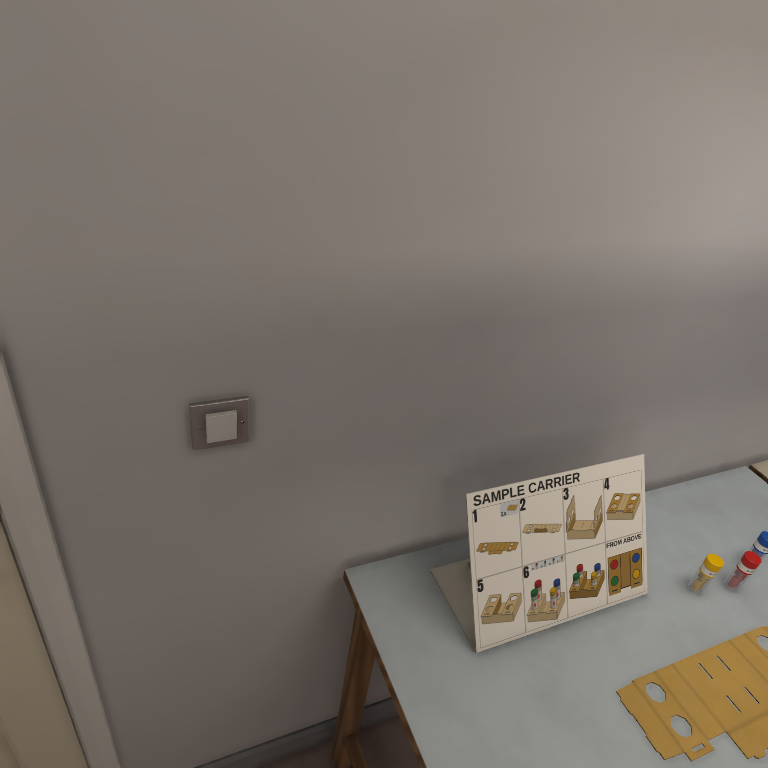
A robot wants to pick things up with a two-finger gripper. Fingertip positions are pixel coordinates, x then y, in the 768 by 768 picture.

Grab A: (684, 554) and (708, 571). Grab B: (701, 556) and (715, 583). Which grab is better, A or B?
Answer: B

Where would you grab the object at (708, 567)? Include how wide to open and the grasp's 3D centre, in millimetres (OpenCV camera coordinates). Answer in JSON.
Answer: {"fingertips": [[696, 561], [721, 578]], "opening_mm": 54, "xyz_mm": [678, 388, 1222]}

